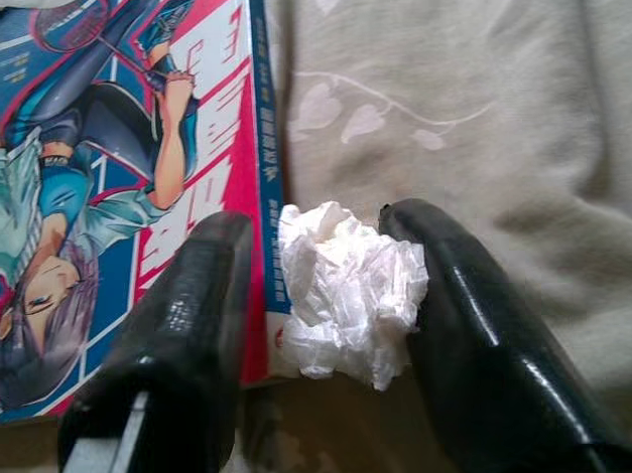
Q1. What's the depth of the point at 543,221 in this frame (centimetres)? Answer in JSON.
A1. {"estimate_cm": 10.3}

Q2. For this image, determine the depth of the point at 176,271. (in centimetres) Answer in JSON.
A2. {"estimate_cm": 6.9}

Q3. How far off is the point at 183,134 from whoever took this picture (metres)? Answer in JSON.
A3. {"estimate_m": 0.147}

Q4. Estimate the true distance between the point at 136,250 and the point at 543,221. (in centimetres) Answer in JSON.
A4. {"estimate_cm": 12.3}

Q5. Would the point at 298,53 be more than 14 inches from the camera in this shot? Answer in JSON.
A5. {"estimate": false}

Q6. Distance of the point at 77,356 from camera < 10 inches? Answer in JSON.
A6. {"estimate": true}

